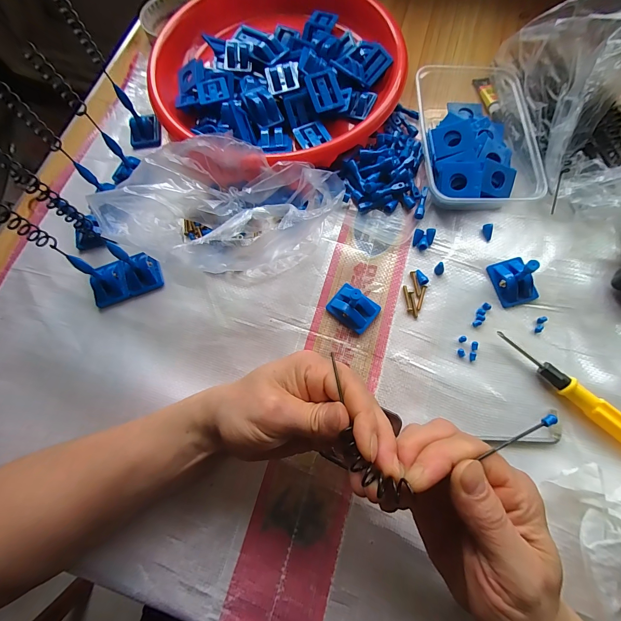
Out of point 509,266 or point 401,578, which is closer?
point 401,578

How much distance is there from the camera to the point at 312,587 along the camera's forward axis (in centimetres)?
23.8

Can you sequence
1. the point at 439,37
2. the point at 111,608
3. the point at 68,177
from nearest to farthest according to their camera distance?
the point at 68,177 → the point at 439,37 → the point at 111,608

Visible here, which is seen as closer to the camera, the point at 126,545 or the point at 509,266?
the point at 126,545

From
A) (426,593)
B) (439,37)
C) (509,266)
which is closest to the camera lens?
(426,593)

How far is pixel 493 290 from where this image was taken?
29.8 centimetres

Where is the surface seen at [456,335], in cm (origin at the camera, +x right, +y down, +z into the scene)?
(13.9, 2.3, 29.0)

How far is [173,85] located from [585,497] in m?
0.578

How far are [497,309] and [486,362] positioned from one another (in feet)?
0.177

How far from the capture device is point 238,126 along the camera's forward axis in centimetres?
32.0

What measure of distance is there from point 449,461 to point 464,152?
0.977ft

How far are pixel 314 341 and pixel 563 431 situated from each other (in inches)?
8.91

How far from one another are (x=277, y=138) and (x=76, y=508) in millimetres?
366

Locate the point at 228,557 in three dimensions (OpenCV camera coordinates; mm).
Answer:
(-65, 196, 249)

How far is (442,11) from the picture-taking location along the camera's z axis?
16.57 inches

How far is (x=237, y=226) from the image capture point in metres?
0.275

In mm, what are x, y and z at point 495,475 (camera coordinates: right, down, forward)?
(101, 89, 167)

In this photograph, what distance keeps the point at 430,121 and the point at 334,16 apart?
0.209 meters

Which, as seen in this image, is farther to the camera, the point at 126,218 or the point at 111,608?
the point at 111,608

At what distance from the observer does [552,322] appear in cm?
28.7

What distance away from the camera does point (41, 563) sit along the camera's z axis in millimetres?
221

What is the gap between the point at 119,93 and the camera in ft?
1.115

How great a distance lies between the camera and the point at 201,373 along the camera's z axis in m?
0.295
